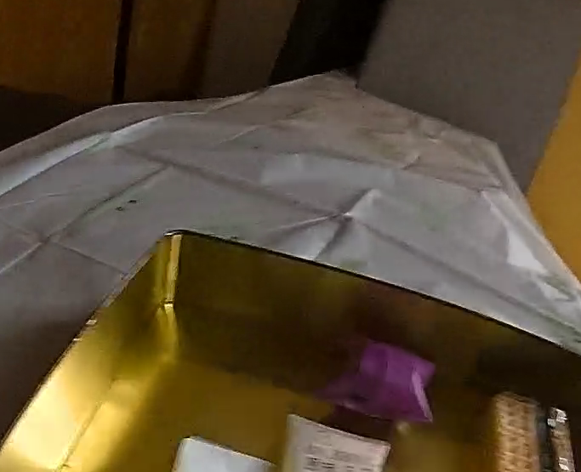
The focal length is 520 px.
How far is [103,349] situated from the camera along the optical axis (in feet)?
0.725

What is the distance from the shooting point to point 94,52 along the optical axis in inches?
38.27

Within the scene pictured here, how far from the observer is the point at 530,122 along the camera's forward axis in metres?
0.873

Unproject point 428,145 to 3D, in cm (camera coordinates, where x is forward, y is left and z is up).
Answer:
(71.0, -19.0, 13.2)

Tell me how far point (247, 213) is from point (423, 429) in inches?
8.75

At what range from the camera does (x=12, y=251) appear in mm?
321

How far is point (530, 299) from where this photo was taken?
1.319 ft

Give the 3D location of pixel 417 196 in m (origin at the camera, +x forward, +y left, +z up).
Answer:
(0.515, -0.126, 0.043)

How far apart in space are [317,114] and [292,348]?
1.571 ft

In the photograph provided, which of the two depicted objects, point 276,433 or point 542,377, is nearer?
point 276,433

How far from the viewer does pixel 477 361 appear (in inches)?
11.27

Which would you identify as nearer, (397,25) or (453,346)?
(453,346)

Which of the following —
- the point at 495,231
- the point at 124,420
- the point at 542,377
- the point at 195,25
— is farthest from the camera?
the point at 195,25

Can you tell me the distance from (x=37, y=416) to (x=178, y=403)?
8.4 cm

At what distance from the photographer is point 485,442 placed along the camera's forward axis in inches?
9.78

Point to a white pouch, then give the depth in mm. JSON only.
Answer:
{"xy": [332, 470], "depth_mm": 212}

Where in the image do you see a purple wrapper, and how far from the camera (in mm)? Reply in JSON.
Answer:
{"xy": [378, 381], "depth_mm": 250}

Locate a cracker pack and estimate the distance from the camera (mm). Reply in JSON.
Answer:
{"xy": [532, 466], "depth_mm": 219}

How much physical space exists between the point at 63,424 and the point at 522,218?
1.751 feet

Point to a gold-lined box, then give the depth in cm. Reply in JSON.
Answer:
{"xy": [123, 389], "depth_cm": 23.9}

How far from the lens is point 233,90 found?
138.6cm
